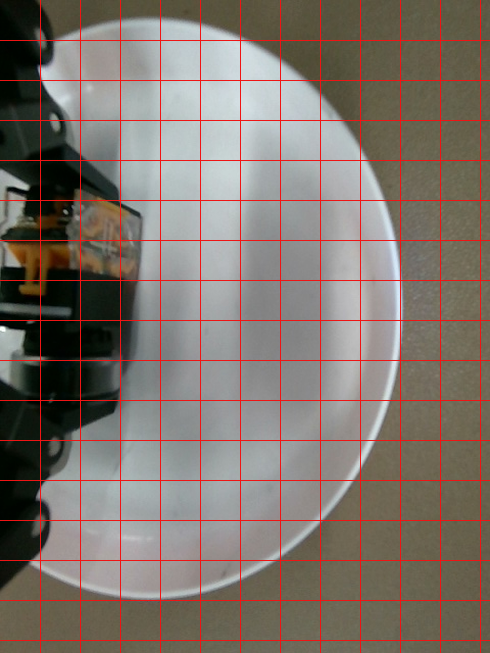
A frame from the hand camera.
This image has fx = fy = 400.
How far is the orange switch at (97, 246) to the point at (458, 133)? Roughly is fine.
roughly 11 centimeters
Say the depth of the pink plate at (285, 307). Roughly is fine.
roughly 13 centimeters
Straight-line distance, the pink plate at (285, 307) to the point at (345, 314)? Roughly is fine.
roughly 2 centimeters
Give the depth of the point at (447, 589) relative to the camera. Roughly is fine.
roughly 12 centimeters
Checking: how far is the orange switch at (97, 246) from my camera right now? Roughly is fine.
roughly 12 centimeters
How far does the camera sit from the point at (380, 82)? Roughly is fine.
roughly 12 centimeters
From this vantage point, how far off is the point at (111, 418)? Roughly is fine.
roughly 15 centimeters
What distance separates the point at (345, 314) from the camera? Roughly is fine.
roughly 12 centimeters
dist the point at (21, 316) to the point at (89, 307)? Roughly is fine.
roughly 2 centimeters
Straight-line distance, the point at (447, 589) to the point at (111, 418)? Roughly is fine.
roughly 12 centimeters
